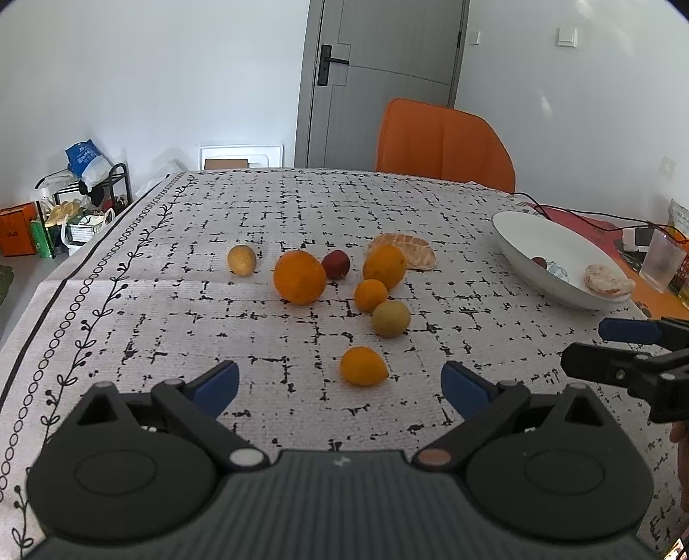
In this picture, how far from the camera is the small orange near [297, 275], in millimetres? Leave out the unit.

230

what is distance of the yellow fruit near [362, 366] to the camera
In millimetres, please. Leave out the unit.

182

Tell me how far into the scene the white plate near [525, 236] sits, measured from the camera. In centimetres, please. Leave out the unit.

38.6

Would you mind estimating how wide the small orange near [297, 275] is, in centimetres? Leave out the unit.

4.0

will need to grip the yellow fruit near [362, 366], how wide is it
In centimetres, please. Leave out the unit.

2.8

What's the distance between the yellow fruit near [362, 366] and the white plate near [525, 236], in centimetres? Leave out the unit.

33.6

